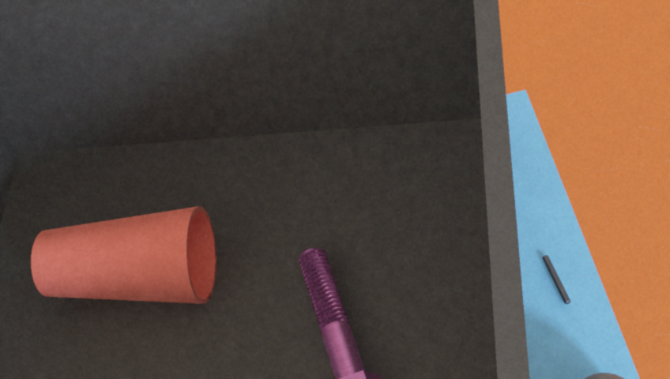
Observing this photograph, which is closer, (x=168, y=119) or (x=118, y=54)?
(x=118, y=54)

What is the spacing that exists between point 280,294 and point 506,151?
271mm

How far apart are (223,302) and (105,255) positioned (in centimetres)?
8.9

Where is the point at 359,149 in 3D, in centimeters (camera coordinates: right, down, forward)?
(1.8, -3.0, 70.9)

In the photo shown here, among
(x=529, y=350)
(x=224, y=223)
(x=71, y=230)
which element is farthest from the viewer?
(x=224, y=223)

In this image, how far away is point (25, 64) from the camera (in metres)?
0.671

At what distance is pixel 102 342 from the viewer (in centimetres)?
65.5

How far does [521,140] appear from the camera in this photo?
0.692m

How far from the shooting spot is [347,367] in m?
0.586

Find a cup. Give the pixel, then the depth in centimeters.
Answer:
(129, 258), 61.8 centimeters

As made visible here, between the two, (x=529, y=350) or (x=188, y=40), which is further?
(x=188, y=40)

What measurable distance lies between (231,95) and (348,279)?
6.44 inches

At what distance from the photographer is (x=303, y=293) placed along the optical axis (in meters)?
0.649

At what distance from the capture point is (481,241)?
0.648 meters

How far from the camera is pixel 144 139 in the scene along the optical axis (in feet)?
2.439

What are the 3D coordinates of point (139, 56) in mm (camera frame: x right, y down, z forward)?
(-138, -94, 660)

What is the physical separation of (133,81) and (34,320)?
18.8cm

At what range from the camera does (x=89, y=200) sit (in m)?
0.727
